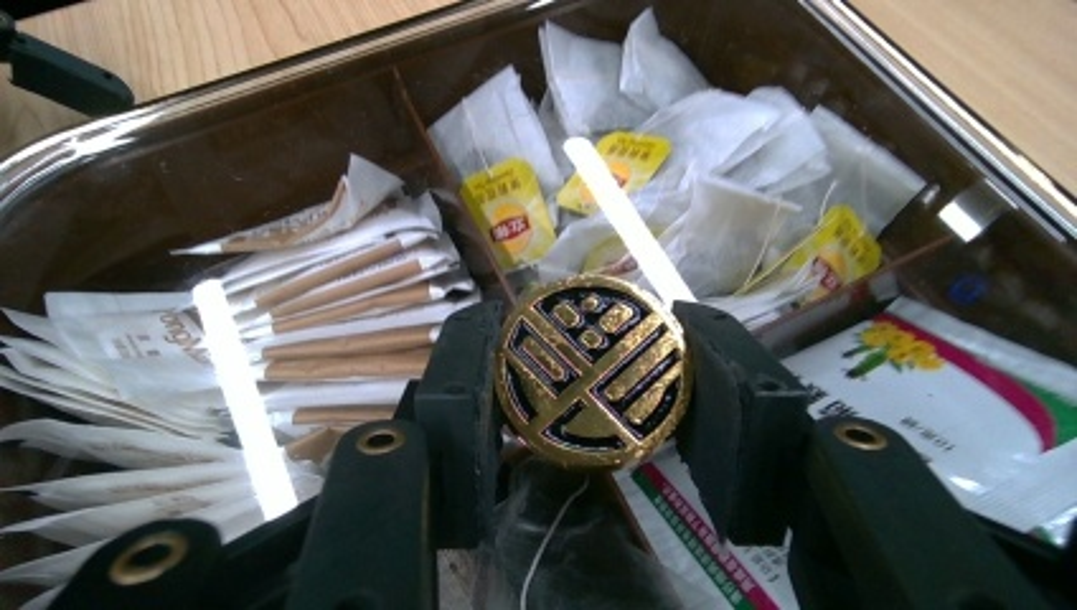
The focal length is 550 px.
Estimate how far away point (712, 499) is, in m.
0.080
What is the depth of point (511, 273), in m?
0.174
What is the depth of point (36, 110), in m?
0.252
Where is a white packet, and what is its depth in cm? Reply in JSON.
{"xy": [664, 80], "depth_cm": 18.7}
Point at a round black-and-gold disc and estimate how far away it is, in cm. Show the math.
Pixel: (593, 382)
Edge pixels: (593, 278), (593, 466)
Apparent size = 466 - 278 = 188 px
True size ≈ 3.1 cm
Depth = focal length · true size / apparent size = 550 · 3.1 / 188 = 9.1 cm
